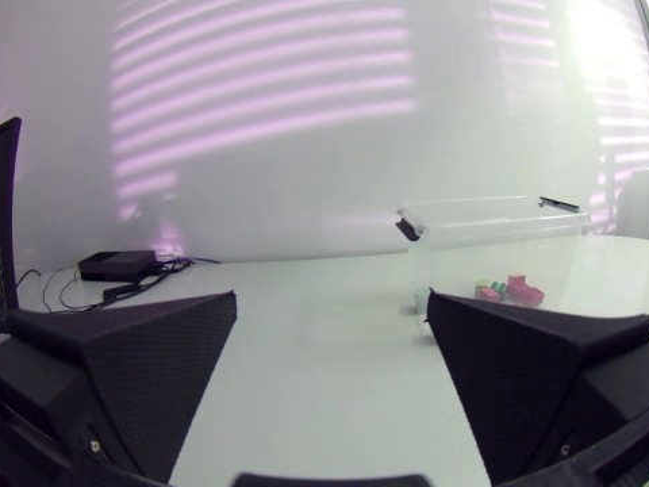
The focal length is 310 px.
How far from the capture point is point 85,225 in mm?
828

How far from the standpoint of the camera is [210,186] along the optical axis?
2.572ft

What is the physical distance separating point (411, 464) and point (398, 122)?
0.730 m

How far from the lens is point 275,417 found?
299 mm

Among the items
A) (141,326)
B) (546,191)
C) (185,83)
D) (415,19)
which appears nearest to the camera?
(141,326)

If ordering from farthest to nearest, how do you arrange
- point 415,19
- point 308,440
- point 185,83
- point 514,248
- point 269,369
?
point 185,83, point 415,19, point 269,369, point 514,248, point 308,440

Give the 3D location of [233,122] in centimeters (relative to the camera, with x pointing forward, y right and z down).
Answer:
(73.7, -24.3, -31.5)

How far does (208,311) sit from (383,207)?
73.5 cm

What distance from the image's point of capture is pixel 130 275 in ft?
2.281

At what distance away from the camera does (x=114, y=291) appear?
2.023 ft

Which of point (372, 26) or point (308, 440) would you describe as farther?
point (372, 26)

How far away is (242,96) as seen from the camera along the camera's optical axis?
2.353 feet

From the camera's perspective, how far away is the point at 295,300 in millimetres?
582

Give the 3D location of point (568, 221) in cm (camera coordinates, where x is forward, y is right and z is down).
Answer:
(31.9, 33.0, -2.3)

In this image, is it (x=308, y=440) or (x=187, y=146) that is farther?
(x=187, y=146)

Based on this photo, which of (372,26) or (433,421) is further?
(372,26)

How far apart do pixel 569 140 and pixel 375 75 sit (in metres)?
0.669

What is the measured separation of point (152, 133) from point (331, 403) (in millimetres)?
829

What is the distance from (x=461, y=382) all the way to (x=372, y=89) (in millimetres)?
765

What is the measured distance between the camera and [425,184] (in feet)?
2.519

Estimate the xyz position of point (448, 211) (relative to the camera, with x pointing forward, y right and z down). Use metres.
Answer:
(0.497, 0.214, -0.053)

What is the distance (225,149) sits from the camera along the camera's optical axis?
0.757m

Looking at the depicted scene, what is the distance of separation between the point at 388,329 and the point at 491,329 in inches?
16.20
